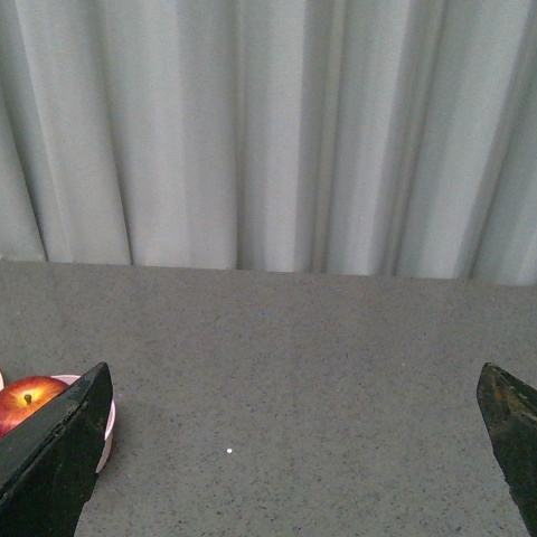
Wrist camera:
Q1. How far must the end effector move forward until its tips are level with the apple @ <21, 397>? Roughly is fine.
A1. 7 in

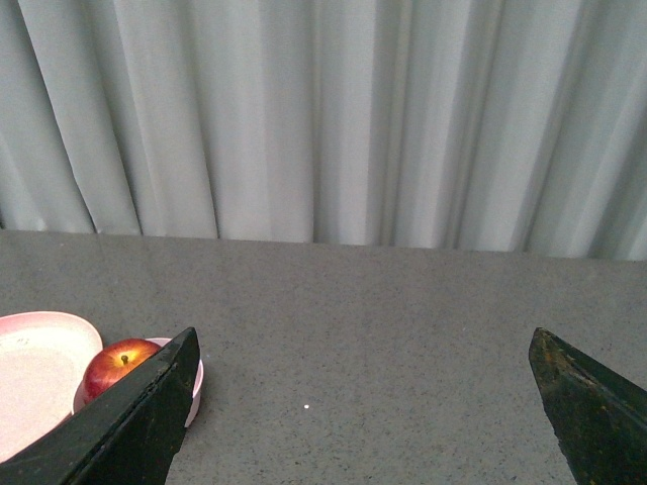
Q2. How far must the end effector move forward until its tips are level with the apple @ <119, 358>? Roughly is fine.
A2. 7 in

